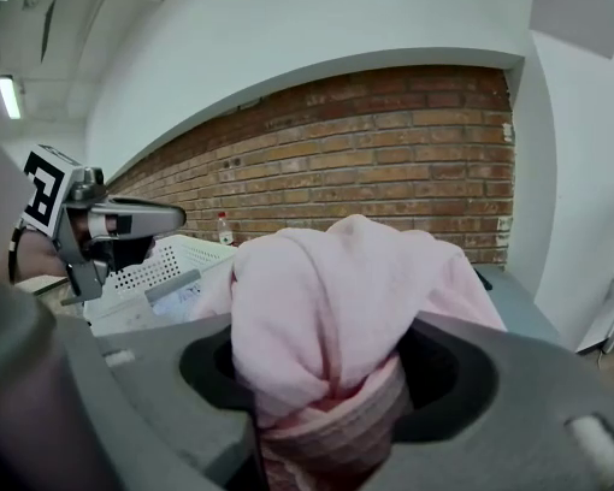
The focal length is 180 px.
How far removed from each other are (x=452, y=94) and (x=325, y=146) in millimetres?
462

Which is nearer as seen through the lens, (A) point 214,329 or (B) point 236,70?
(A) point 214,329

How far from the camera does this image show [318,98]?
514 mm

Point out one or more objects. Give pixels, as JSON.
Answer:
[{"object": "pink garment", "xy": [340, 277]}]

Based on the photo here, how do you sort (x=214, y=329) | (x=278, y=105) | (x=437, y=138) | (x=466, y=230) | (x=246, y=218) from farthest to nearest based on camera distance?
(x=246, y=218) → (x=278, y=105) → (x=466, y=230) → (x=437, y=138) → (x=214, y=329)

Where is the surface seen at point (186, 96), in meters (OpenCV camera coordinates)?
(-0.563, -0.625, 0.581)

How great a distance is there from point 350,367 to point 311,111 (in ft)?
2.316

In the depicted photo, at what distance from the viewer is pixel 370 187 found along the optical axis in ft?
1.839

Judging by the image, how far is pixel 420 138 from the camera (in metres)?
0.437

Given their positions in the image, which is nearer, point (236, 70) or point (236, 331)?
point (236, 331)

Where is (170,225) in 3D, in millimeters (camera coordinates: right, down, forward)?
(-160, -19, 191)

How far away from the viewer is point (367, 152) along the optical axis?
1.713 ft

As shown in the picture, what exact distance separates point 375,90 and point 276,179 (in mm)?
488

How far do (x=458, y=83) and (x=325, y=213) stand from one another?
645 millimetres

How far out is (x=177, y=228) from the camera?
7.92 inches

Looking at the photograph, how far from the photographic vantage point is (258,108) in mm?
619

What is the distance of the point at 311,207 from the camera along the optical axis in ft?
2.220

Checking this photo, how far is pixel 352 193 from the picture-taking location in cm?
59.4
